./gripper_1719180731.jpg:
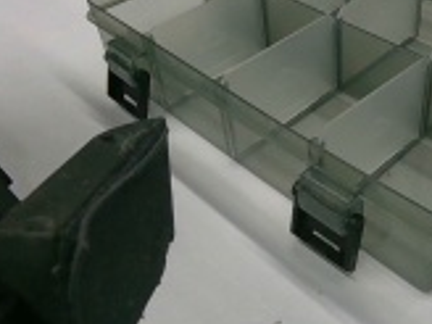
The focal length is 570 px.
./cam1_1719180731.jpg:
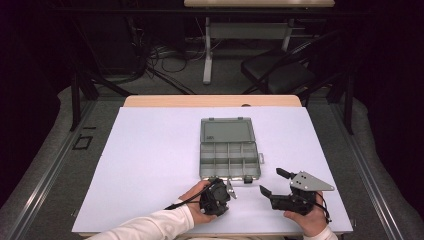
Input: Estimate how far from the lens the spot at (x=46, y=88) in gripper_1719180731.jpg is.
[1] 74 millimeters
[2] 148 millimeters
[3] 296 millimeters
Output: [3]
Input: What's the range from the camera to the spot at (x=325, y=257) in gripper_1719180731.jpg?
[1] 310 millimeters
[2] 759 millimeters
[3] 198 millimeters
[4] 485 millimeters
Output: [3]
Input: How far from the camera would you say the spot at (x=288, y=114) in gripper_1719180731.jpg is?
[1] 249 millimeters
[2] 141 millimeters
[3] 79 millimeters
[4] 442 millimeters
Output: [1]
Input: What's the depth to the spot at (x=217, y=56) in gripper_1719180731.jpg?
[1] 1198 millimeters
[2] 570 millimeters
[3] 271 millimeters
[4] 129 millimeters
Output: [3]
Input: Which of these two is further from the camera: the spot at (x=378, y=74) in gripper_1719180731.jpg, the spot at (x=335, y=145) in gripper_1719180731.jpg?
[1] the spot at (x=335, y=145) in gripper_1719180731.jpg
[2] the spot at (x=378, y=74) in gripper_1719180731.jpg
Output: [2]
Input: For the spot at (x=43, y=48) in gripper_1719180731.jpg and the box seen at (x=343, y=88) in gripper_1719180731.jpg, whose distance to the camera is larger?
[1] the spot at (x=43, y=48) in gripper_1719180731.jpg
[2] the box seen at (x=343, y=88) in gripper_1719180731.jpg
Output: [1]
